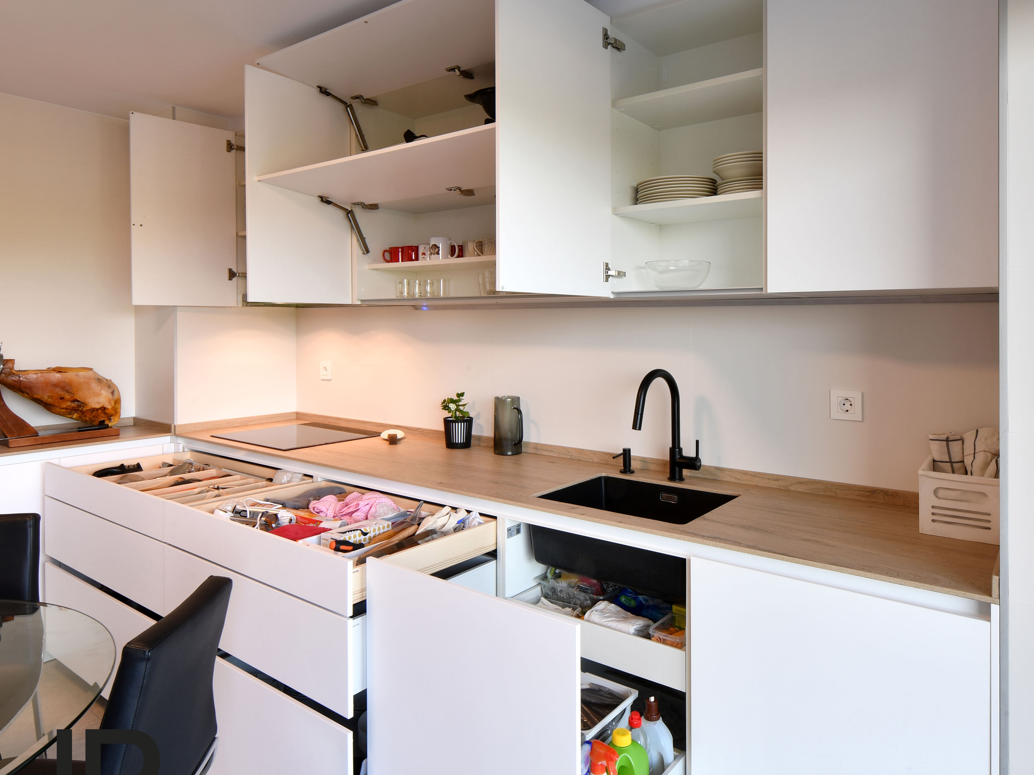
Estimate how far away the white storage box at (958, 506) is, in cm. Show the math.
Endpoints: (929, 456), (929, 534)
True span ≈ 19.4 cm
Span in the image = 534 - 456 = 78 px
Focal length ≈ 690 px
Distance = focal length · true span / span in the image = 690 · 19.4 / 78 = 171.6 cm
